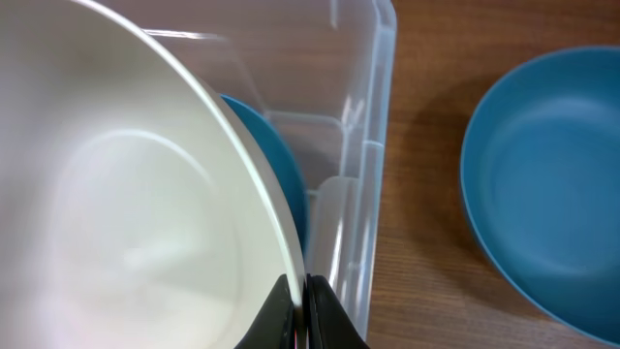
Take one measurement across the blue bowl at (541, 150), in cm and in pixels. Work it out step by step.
Actual size ≈ 18.7 cm
Opposite edges: (540, 57), (540, 307)
Size in pixels = 307 - 57 = 250 px
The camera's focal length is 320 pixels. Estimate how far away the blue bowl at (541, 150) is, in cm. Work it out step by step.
Distance from the camera = focal length * actual size / size in pixels = 320 * 18.7 / 250 = 23.9 cm
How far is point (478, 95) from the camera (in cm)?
27.7
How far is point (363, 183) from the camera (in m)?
0.133
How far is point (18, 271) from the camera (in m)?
0.138
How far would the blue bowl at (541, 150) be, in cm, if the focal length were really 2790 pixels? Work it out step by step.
Distance from the camera = focal length * actual size / size in pixels = 2790 * 18.7 / 250 = 208.7 cm
